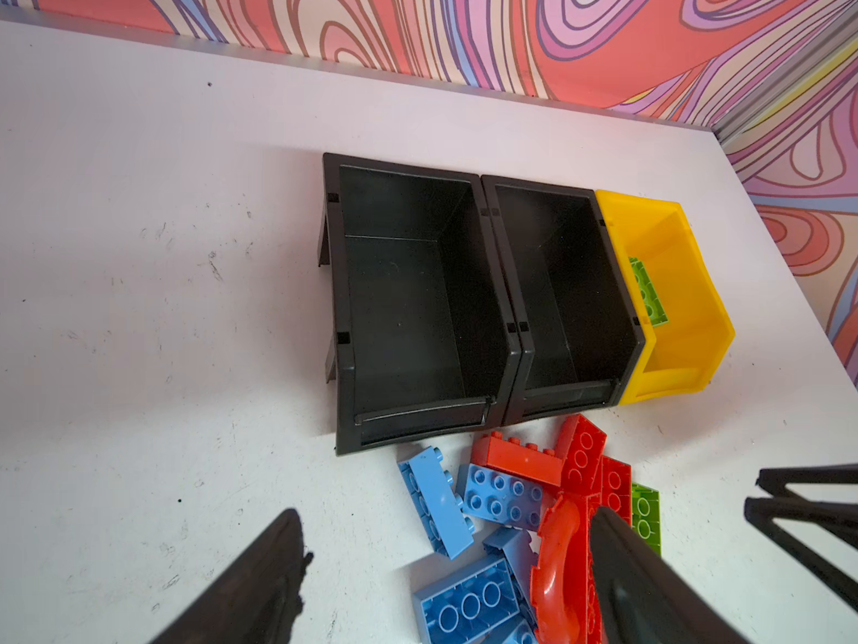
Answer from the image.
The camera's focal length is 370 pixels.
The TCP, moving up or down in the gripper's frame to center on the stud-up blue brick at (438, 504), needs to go 0.13 m down.
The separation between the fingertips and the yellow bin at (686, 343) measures 0.39 m.
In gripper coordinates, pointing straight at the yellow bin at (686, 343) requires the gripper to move down.
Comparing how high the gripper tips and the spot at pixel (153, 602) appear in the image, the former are higher.
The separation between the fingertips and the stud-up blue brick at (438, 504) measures 0.17 m.
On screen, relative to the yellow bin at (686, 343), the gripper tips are lower.
